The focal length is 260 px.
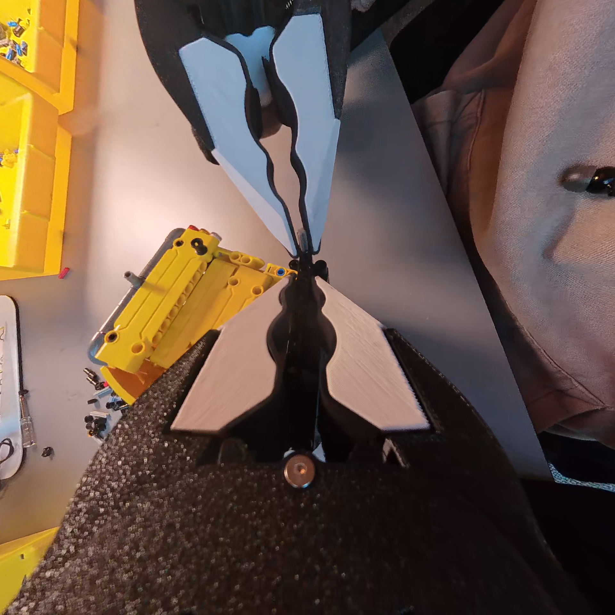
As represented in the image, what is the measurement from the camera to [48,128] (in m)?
0.299

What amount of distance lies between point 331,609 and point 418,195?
0.773 ft

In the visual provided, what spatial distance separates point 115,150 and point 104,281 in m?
0.161

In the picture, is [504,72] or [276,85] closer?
[276,85]

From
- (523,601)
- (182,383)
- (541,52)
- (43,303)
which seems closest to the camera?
(523,601)

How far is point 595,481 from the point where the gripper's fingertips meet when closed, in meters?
0.334

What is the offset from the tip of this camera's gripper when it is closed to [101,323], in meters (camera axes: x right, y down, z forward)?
(-0.235, 0.032, 0.141)

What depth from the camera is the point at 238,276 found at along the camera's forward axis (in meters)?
0.160

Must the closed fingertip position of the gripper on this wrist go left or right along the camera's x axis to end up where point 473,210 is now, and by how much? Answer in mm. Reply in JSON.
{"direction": "right", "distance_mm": 119}

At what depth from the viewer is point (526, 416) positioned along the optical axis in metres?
0.175

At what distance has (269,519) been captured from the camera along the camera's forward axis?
45mm

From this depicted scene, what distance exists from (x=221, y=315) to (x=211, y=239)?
0.049 m

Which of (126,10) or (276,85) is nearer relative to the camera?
(276,85)

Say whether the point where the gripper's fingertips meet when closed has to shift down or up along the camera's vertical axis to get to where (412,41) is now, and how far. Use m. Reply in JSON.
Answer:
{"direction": "up", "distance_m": 0.268}

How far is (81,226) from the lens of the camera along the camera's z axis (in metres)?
0.319

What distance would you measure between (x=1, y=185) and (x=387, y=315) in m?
0.551

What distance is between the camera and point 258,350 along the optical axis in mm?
87

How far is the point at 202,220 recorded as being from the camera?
26.8cm

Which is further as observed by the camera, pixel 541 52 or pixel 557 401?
pixel 557 401

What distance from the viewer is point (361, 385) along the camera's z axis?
7.5 cm

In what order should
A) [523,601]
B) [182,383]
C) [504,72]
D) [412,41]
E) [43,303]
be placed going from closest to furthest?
[523,601]
[182,383]
[504,72]
[412,41]
[43,303]

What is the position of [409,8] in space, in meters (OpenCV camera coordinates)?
(0.111, -0.326, 0.282)

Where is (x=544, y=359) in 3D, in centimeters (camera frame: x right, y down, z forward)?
(16.7, 3.7, 18.2)

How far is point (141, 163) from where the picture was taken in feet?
0.986

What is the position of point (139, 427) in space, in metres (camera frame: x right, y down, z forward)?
(-0.041, 0.030, 0.064)

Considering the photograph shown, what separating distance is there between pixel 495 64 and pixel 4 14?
0.672 m

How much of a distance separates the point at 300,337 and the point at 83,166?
1.295 feet
